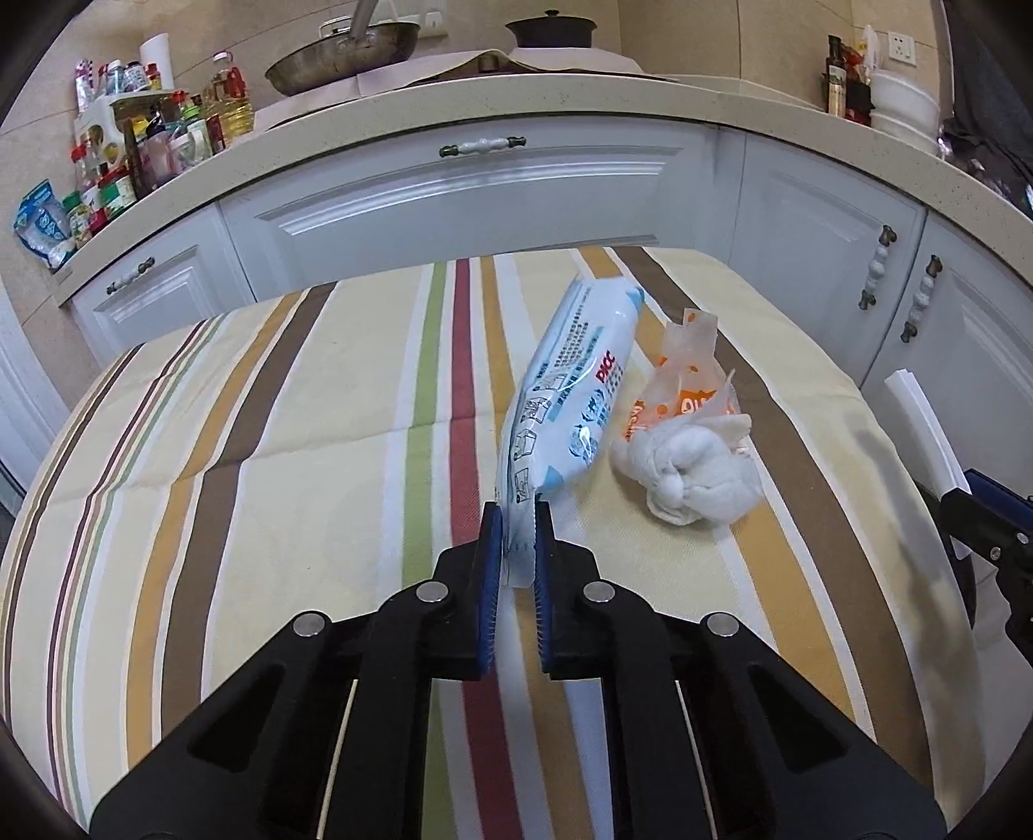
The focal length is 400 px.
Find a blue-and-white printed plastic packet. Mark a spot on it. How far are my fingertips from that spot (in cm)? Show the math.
Where the fingertips would meet: at (517, 521), depth ≈ 13.1 cm
Blue-and-white printed plastic packet: at (557, 418), depth ≈ 12.7 cm
Ahead = object depth − fingertip depth = 12.7 − 13.1 = -0.4 cm
Right of the fingertips ≈ 1.3 cm
Down from the fingertips ≈ -3.5 cm
Total distance = √(ahead² + right² + down²) = √((-0.4)² + 1.3² + (-3.5)²) = 3.8 cm
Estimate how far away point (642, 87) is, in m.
0.410
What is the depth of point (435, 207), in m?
0.499
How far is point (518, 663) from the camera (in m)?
0.111
